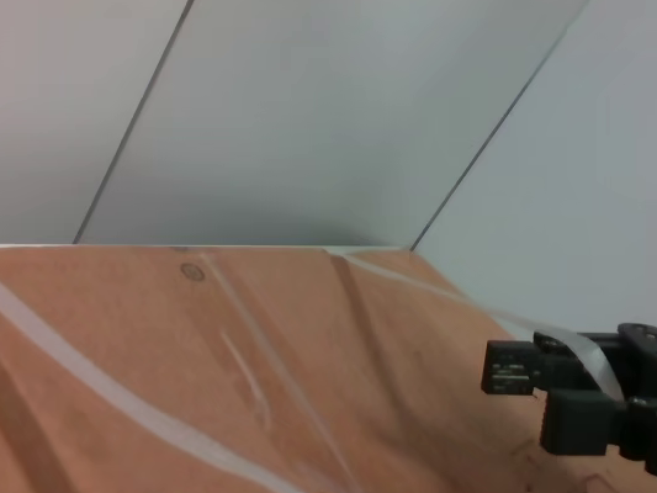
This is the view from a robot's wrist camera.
### How big is the depth gap between the point at (361, 343) and the point at (422, 477) in centimeters? Number only.
6.0

### Would you say the point at (162, 130) is behind the point at (552, 56), depth-wise, from the camera's view?
no

### The box @ (184, 371) is how far from the camera in centimeters? Number only.
24.6

### How far into the scene is the point at (528, 402), counting from the camera in centimeters? Number only.
35.9

### Distance from camera to the point at (334, 118) minus distance to the point at (72, 149): what is it in centimeters? Number only.
11.5

### distance from the box @ (184, 371) to the point at (334, 118) in centimeters? Number only.
49.9

### Measure the straight-line distance from the point at (162, 130) to the point at (422, 477). (in centimeters) Number only.
44.1

